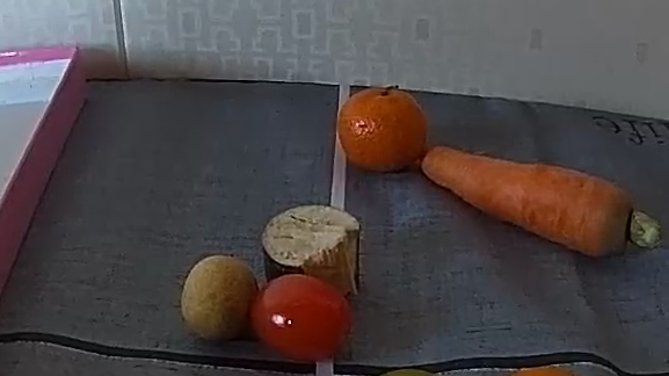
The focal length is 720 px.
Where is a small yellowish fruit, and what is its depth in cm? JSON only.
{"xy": [218, 295], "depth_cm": 21.8}
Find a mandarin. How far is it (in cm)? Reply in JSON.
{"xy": [383, 127], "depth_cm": 29.1}
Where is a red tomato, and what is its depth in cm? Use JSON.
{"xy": [299, 313], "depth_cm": 21.2}
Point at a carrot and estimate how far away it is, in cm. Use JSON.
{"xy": [529, 199], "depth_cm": 26.2}
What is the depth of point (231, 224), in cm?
27.9
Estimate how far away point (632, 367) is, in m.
0.216
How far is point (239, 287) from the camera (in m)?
0.222
